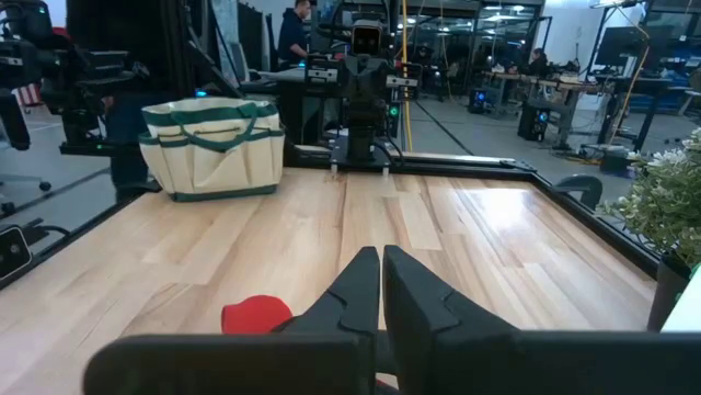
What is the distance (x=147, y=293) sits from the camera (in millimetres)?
354

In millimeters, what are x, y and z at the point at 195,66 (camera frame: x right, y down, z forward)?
(-296, -261, 691)

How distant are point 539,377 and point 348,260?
1.318 ft

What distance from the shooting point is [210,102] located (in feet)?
1.959

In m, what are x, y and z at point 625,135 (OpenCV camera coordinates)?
(3.449, -0.801, 4.351)

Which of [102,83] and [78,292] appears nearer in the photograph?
[78,292]

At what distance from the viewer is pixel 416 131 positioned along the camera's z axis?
16.787 ft

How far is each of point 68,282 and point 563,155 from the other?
5065 millimetres

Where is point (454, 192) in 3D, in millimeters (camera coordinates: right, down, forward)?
(202, -15, 673)

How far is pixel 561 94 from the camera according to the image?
492.3cm

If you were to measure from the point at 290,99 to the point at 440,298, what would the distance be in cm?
119.6

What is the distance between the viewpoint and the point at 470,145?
4.615 metres

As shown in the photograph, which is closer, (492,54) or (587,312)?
(587,312)

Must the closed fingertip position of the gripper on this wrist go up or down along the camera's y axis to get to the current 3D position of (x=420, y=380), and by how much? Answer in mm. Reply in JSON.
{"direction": "down", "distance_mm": 18}

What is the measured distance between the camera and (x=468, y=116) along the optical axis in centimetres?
626.5

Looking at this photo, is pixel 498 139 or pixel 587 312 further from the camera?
pixel 498 139

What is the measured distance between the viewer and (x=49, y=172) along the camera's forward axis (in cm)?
290.6

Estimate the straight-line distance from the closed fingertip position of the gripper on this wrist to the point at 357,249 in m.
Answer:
0.354

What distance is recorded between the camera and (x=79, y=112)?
719mm

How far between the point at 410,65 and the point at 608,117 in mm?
4914

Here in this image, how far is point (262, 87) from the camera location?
127.9 cm

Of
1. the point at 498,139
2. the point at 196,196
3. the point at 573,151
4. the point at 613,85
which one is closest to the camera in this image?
the point at 196,196

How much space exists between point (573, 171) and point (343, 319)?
4428 mm

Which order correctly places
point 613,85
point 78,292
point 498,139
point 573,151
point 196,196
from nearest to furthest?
point 78,292 < point 196,196 < point 613,85 < point 573,151 < point 498,139

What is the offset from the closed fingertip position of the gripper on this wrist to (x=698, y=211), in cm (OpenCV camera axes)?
(24.3, -1.1, 14.5)

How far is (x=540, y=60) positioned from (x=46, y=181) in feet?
19.848

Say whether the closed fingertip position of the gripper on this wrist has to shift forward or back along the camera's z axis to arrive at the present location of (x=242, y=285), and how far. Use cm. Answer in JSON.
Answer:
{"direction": "forward", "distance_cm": 26.7}
